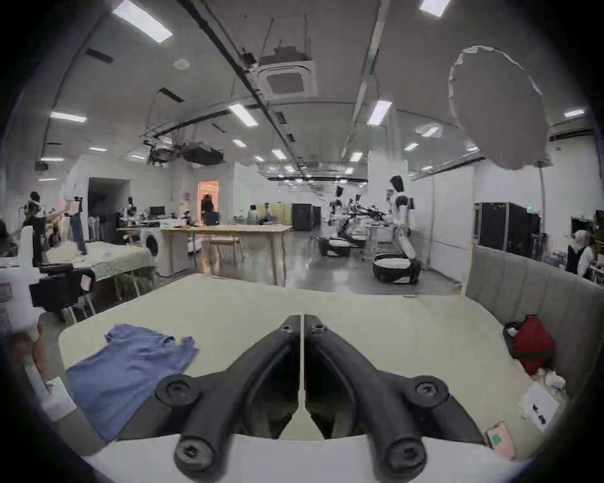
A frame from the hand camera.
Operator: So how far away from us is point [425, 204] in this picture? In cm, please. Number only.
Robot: 291.4
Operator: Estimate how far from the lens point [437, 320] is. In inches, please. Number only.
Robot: 25.4
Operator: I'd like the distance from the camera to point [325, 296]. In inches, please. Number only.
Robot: 39.7
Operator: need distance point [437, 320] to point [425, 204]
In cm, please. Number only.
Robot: 308.3
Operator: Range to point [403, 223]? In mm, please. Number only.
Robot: 2117
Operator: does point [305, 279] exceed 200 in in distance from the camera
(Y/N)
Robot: N.
